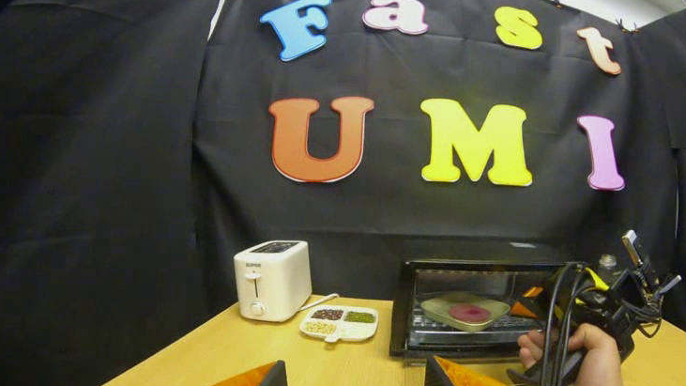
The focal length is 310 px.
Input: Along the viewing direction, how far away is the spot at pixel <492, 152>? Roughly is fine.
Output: The spot at pixel <492, 152> appears at a camera distance of 793 mm.
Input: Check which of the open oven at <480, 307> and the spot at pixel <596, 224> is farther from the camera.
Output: Measured from the camera, the farther of the open oven at <480, 307> and the spot at pixel <596, 224> is the spot at pixel <596, 224>.
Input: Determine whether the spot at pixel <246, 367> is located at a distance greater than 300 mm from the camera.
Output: Yes.
